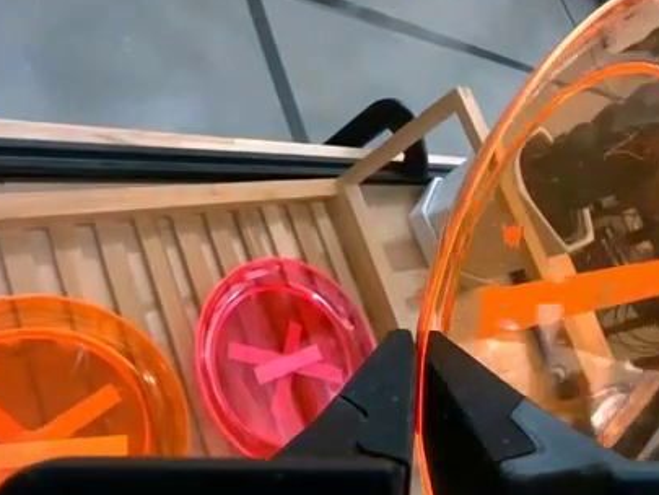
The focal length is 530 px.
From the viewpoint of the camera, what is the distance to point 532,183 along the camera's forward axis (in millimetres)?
143

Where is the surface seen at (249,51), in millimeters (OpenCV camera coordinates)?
(-274, -684, 1884)

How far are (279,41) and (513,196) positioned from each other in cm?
202.9

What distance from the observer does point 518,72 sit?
11.076 feet

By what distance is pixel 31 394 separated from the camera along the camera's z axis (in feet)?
0.962

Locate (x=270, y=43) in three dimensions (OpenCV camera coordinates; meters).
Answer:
(-0.210, -0.748, 1.971)

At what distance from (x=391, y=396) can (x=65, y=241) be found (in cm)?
31.8

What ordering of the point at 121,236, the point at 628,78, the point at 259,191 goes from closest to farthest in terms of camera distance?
the point at 628,78 → the point at 121,236 → the point at 259,191

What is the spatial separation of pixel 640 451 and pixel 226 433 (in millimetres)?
245

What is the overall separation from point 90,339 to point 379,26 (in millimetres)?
2500

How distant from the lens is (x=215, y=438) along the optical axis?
1.132 ft

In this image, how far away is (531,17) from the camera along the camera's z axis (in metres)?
3.929

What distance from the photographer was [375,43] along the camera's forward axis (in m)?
2.443

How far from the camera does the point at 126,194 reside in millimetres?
363

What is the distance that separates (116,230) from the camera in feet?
1.191

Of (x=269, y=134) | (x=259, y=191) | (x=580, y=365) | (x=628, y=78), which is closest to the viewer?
(x=628, y=78)

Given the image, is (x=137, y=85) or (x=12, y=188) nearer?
(x=12, y=188)

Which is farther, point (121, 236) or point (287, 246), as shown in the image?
point (287, 246)

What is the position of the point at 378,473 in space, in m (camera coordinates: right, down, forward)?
(0.003, 0.015, 0.034)

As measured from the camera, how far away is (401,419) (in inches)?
2.60

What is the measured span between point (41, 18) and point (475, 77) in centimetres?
222.2

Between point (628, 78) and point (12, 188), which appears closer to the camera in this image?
point (628, 78)

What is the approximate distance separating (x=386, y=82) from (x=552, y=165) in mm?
2341
